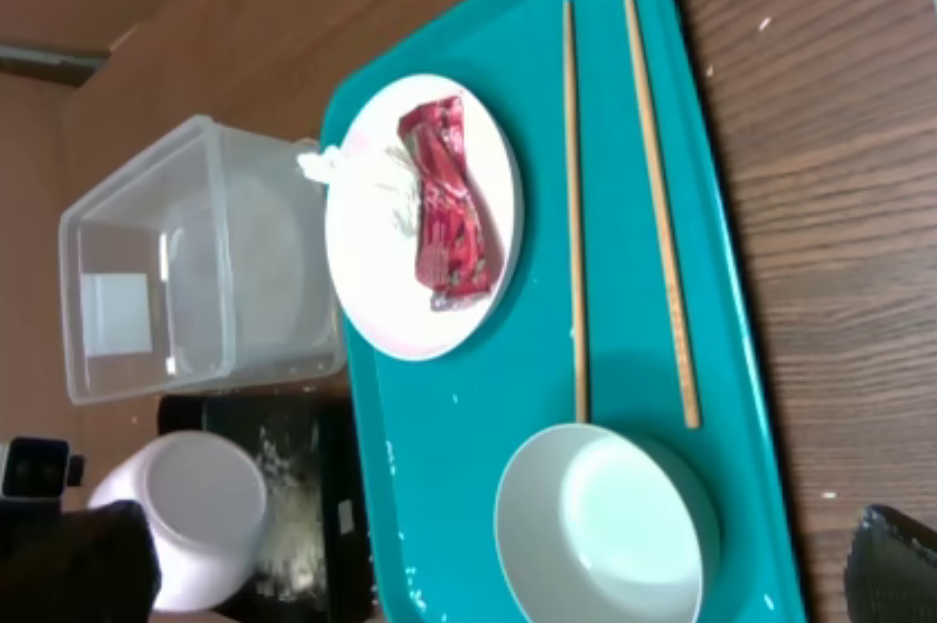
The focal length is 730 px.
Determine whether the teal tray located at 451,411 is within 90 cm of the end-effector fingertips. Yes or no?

Yes.

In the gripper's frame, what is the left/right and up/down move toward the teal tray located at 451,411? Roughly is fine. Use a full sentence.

The alignment correction needed for the teal tray located at 451,411 in the gripper's own frame is 3 cm left and 21 cm down.

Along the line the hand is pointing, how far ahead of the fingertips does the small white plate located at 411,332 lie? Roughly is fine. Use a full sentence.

The remaining forward travel before the fingers are even with the small white plate located at 411,332 is 36 cm.

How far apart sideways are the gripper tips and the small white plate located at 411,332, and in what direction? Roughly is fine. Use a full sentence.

To be in line with the small white plate located at 411,332, the fingertips should slide 6 cm left.

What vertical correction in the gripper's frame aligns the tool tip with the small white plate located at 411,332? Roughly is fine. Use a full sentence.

The up/down move of the end effector in its own frame that lines it up with the small white plate located at 411,332 is 17 cm down.

